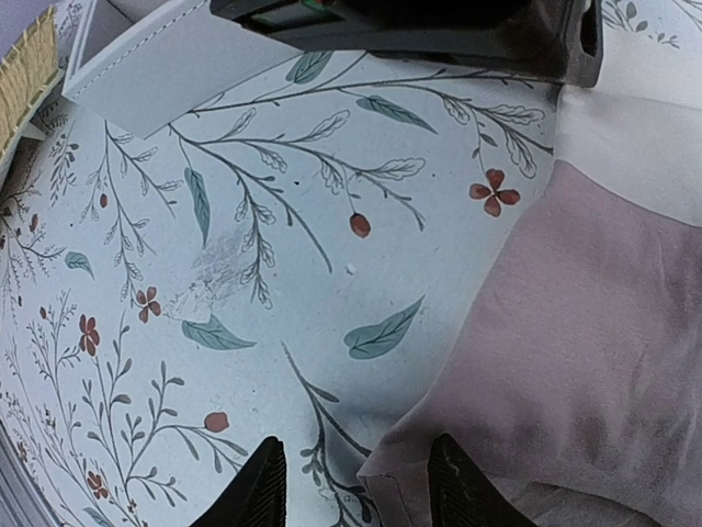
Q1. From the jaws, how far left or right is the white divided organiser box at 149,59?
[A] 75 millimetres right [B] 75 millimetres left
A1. [B]

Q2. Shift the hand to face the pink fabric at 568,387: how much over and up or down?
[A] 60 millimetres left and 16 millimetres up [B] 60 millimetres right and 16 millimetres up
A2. [B]

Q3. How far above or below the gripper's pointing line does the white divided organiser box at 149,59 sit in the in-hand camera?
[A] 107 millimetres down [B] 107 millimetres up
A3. [B]

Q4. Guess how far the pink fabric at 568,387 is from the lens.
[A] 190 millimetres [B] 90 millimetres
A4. [B]

